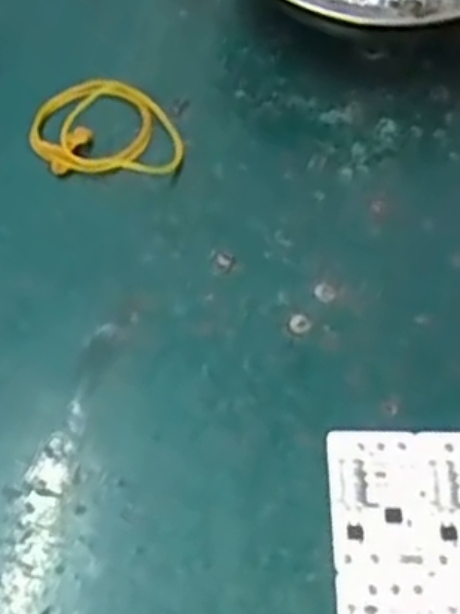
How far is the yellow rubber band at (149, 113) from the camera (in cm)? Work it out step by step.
Edges: (28, 137), (182, 137)
True size ≈ 5.7 cm
Size in the image = 182 − 28 = 154 px
Focal length ≈ 940 px
Distance from the camera = focal length × true size ÷ size in the image = 940 × 5.7 ÷ 154 = 34.8 cm
